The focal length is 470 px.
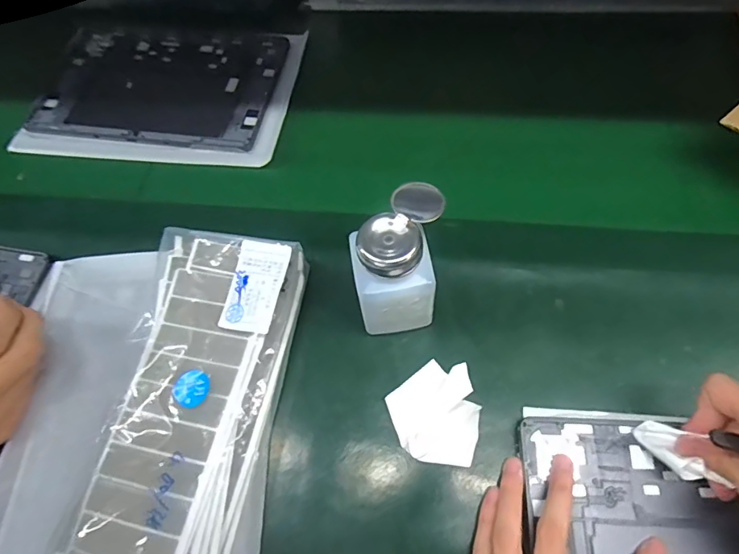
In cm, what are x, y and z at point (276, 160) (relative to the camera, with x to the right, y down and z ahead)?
(-8.9, -11.2, 44.8)

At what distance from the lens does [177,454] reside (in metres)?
0.306

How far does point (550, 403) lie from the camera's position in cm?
33.9

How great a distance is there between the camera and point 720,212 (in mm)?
403

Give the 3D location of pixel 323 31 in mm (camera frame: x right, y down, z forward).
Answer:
(-57, -305, 579)

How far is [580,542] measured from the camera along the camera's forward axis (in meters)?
0.295

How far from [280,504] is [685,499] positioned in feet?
0.883

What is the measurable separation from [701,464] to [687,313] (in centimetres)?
11.6

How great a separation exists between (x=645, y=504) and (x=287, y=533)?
235 mm

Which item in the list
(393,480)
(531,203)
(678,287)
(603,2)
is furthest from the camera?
(603,2)

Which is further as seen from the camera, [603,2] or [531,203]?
[603,2]

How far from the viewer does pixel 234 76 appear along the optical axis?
514mm

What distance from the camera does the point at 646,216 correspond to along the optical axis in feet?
1.325

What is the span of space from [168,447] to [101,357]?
0.325 feet

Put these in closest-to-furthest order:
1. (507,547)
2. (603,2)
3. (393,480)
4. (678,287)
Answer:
1. (507,547)
2. (393,480)
3. (678,287)
4. (603,2)

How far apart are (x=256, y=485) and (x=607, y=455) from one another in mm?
239

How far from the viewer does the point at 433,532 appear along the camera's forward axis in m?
0.305

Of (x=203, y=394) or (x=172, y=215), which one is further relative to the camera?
(x=172, y=215)

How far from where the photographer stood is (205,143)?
0.466 m

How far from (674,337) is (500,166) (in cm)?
20.8

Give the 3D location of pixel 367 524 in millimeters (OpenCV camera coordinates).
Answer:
(-2, 165, 310)

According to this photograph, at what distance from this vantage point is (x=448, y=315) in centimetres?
36.7
